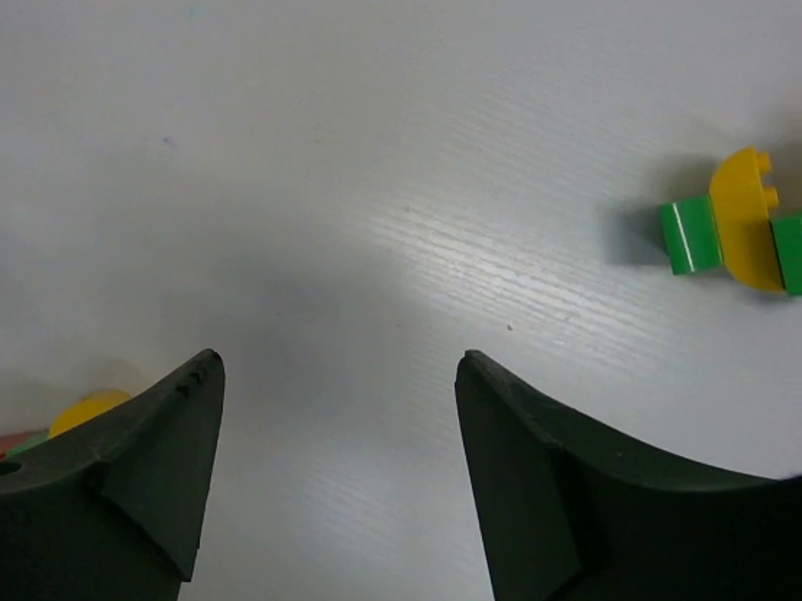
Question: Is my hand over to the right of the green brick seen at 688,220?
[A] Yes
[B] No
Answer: [B]

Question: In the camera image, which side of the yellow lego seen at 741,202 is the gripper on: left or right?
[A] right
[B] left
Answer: [B]

